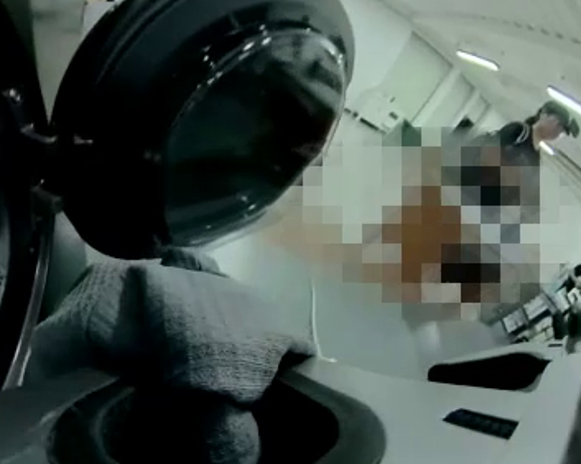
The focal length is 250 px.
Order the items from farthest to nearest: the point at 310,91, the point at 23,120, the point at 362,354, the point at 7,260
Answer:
1. the point at 362,354
2. the point at 310,91
3. the point at 7,260
4. the point at 23,120

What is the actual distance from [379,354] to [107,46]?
3.465ft

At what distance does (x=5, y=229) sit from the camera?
5.34 inches

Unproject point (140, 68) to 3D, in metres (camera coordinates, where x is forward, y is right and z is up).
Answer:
(0.132, -0.096, 0.118)

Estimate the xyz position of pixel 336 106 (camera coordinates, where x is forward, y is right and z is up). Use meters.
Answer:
(0.384, 0.081, 0.196)

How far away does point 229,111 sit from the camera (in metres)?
0.215

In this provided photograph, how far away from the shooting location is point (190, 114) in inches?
6.97

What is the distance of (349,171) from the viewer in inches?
105.86

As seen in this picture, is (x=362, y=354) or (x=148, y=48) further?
(x=362, y=354)

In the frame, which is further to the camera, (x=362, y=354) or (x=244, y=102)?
(x=362, y=354)

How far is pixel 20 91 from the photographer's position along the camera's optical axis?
9.2cm

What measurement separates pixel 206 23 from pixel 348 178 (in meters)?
2.490

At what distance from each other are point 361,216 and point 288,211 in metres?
0.849

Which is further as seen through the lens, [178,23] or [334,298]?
[334,298]

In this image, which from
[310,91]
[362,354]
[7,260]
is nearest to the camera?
[7,260]

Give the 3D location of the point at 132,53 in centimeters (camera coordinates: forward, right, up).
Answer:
(12.2, -9.7, 12.4)

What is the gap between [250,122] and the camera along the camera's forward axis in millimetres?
258

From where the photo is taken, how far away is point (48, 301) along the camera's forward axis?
229mm

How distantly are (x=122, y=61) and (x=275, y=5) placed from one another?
0.140 meters

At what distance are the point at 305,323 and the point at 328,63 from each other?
0.709 metres

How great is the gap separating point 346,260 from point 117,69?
1341mm

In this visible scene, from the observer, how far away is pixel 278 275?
2.842 ft

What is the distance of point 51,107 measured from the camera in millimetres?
126
